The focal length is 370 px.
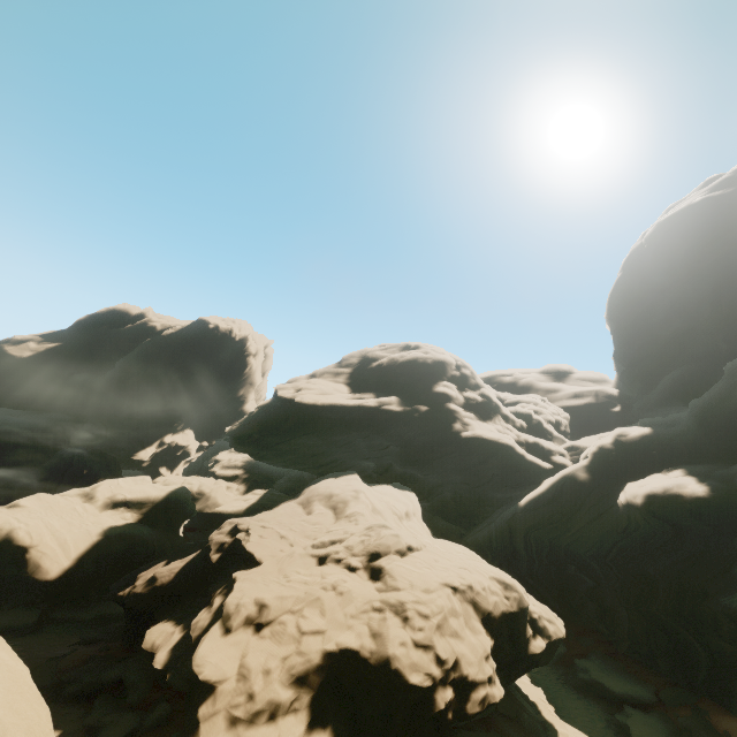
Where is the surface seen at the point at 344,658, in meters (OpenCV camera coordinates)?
(-0.81, 9.99, 12.71)

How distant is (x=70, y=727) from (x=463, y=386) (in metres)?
39.7

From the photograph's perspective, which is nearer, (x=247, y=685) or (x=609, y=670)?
(x=247, y=685)

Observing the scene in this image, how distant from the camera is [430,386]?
39.1 metres

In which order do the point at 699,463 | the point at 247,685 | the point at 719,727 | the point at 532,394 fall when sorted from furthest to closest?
the point at 532,394
the point at 699,463
the point at 719,727
the point at 247,685

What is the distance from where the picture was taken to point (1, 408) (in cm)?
5088

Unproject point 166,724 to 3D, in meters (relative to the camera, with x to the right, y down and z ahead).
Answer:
(-6.83, 12.04, 12.45)

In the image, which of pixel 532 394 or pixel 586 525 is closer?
pixel 586 525

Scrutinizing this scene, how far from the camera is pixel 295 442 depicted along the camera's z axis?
115 ft

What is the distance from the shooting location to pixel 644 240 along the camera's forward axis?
58344mm

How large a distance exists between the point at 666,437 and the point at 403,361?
2427 cm

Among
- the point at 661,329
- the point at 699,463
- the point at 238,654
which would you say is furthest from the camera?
the point at 661,329

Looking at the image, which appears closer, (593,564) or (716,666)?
(716,666)

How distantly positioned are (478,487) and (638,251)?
48.6 metres

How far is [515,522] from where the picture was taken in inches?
1298

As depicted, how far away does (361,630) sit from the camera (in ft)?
44.3

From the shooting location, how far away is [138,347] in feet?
193

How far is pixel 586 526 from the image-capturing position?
28.5 m

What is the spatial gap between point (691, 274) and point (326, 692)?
5990cm

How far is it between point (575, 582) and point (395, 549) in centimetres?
2032

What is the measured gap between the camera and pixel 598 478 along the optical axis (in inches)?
1239

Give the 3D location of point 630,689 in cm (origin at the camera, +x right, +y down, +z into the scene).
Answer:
(1556, 1905, 2189)

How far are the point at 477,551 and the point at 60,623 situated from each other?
1263 inches
